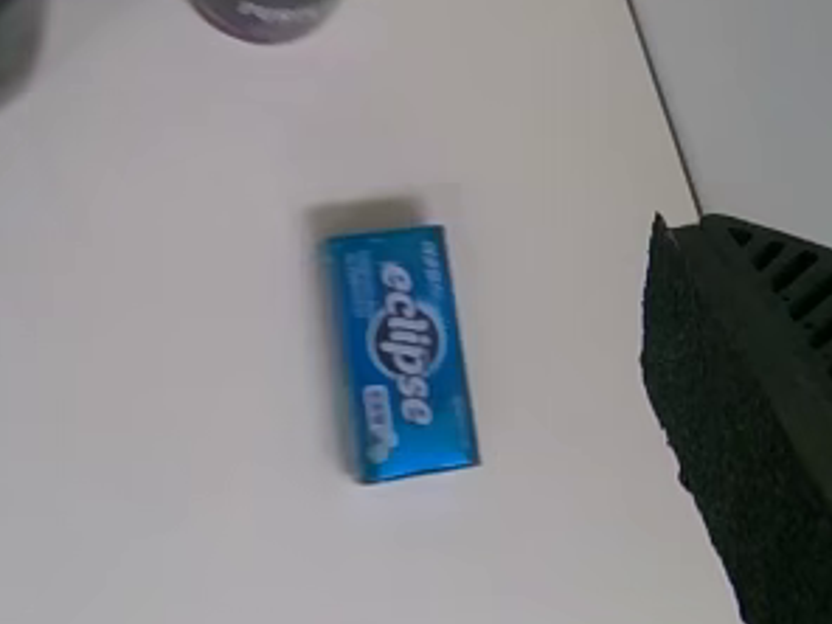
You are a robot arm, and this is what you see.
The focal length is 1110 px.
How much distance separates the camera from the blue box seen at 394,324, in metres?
0.345 metres
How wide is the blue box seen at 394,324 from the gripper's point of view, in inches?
1.5 inches
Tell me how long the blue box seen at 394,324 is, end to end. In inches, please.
2.9 inches
